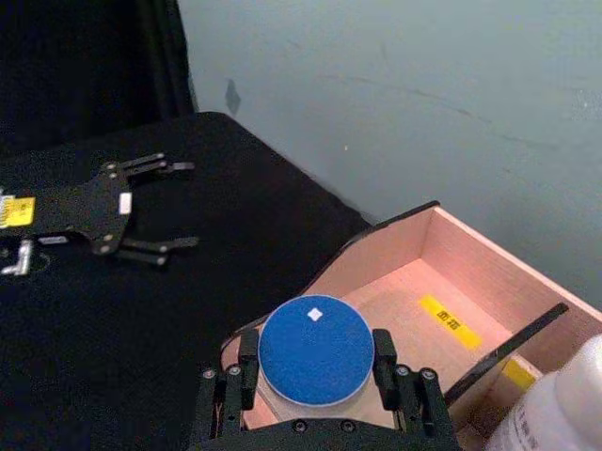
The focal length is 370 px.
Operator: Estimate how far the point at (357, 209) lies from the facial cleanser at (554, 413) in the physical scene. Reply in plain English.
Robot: Around 0.388 m.
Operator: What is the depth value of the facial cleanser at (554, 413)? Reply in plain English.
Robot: The depth is 0.139 m.
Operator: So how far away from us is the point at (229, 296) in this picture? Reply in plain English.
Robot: It's 0.394 m away.
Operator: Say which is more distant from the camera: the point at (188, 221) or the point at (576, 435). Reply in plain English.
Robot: The point at (188, 221) sits farther back.
